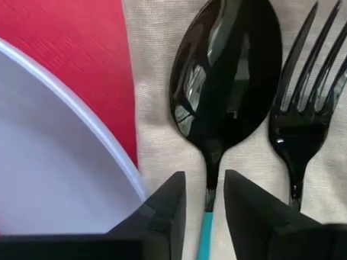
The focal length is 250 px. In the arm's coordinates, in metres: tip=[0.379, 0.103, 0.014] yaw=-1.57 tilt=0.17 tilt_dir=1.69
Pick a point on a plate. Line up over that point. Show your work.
Plate: pixel (22, 152)
Spot straight below the gripper: (204, 173)
Error right in the picture ≈ -0.093 m
Error up in the picture ≈ 0.003 m
Picture right, in the arm's axes = (cos(yaw), sin(yaw)) = (cos(-1.57), sin(-1.57)) = (0.001, -1.000)
Picture up, in the arm's axes = (-sin(yaw), cos(yaw)) = (1.000, 0.001)
Move = error right × picture right + error up × picture up = -0.093 × (0.001, -1.000) + 0.003 × (1.000, 0.001) = (0.003, 0.093) m
Goal = tip + move = (0.379, 0.103) + (0.003, 0.093) = (0.382, 0.196) m
Length of the move = √(0.003² + 0.093²) = 0.093 m
Already lined up (within 0.02 m)? 0.093 ≥ 0.02, so no
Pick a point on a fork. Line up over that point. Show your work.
Fork: pixel (313, 91)
Spot straight below the gripper: (204, 173)
Error right in the picture ≈ 0.041 m
Error up in the picture ≈ 0.039 m
Picture right, in the arm's axes = (cos(yaw), sin(yaw)) = (cos(-1.57), sin(-1.57)) = (0.001, -1.000)
Picture up, in the arm's axes = (-sin(yaw), cos(yaw)) = (1.000, 0.001)
Move = error right × picture right + error up × picture up = 0.041 × (0.001, -1.000) + 0.039 × (1.000, 0.001) = (0.039, -0.041) m
Goal = tip + move = (0.379, 0.103) + (0.039, -0.041) = (0.418, 0.062) m
Length of the move = √(0.039² + (-0.041)²) = 0.057 m
Already lined up (within 0.02 m)? 0.057 ≥ 0.02, so no
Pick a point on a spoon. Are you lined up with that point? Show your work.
Spoon: pixel (225, 83)
Spot straight below the gripper: (204, 173)
Error right in the picture ≈ 0.007 m
Error up in the picture ≈ 0.041 m
Picture right, in the arm's axes = (cos(yaw), sin(yaw)) = (cos(-1.57), sin(-1.57)) = (0.001, -1.000)
Picture up, in the arm's axes = (-sin(yaw), cos(yaw)) = (1.000, 0.001)
Move = error right × picture right + error up × picture up = 0.007 × (0.001, -1.000) + 0.041 × (1.000, 0.001) = (0.041, -0.007) m
Goal = tip + move = (0.379, 0.103) + (0.041, -0.007) = (0.420, 0.096) m
Length of the move = √(0.041² + (-0.007)²) = 0.042 m
Lined up (within 0.02 m)? 0.042 ≥ 0.02, so no
